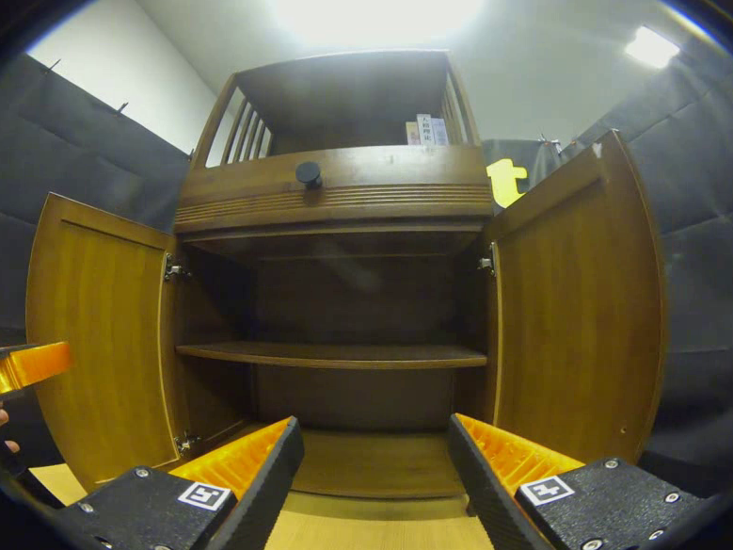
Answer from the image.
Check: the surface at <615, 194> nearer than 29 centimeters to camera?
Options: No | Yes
Yes
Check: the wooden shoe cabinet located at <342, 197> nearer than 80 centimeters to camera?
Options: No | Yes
Yes
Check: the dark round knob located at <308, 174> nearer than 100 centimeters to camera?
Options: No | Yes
Yes
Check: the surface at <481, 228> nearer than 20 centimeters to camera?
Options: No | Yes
No
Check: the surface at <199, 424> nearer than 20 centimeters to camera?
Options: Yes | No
No
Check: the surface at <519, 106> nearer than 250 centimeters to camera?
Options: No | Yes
Yes
